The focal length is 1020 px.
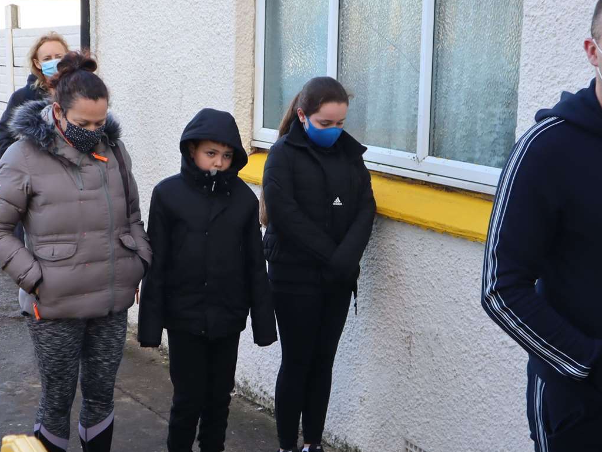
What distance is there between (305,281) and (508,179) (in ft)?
6.43

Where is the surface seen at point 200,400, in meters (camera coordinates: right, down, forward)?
(-0.43, 0.74, 4.30)

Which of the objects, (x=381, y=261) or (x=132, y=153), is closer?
(x=381, y=261)

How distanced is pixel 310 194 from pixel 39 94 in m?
1.91

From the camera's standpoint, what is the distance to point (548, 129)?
8.41 feet

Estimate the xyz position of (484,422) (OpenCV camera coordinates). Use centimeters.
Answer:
(75, 81, 422)

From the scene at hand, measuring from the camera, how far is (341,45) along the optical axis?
5.26m

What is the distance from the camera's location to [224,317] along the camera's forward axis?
4194 mm

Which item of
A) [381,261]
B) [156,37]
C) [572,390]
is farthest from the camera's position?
[156,37]

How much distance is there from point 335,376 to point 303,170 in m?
1.23

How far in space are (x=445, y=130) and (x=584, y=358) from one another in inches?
91.0

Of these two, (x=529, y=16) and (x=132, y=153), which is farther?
(x=132, y=153)

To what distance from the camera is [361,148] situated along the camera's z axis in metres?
4.53

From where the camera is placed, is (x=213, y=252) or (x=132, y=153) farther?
(x=132, y=153)

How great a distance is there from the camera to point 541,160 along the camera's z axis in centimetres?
253

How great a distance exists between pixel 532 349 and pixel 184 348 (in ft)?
6.61

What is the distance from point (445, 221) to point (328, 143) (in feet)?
1.99

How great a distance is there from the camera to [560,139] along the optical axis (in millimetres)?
2538

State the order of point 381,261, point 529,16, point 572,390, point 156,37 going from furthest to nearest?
point 156,37
point 381,261
point 529,16
point 572,390

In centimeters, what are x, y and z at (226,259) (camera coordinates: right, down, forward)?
(-31, 14, 421)

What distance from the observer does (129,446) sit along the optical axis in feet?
16.6

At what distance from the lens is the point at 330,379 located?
4658mm

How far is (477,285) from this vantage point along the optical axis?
13.6ft
